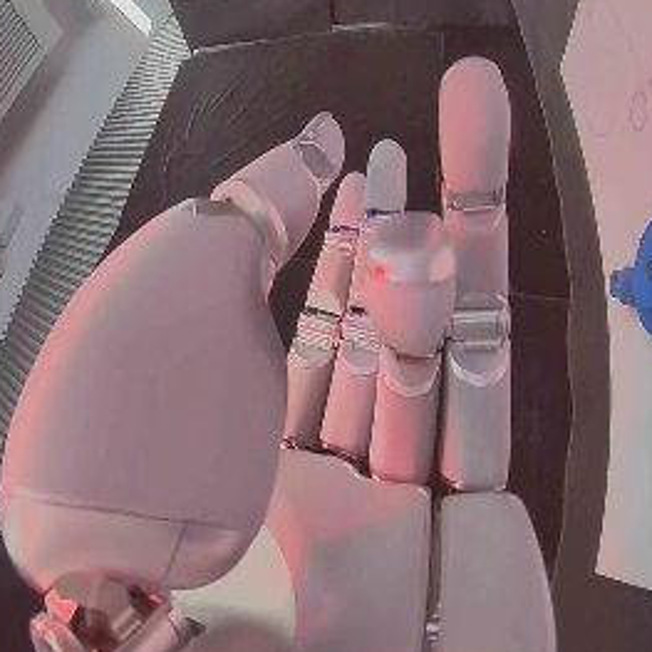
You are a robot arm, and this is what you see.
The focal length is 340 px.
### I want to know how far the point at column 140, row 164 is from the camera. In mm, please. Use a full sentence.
The z-distance from the camera to the point at column 140, row 164 is 1065mm.

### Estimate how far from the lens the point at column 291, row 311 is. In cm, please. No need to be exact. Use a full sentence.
From the viewpoint of this photo, the point at column 291, row 311 is 76cm away.

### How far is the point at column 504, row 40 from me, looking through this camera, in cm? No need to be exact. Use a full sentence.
In camera coordinates, the point at column 504, row 40 has a depth of 93cm.

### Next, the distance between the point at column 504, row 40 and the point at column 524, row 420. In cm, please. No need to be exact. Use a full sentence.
The point at column 504, row 40 and the point at column 524, row 420 are 96cm apart.

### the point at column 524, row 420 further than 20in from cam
Yes

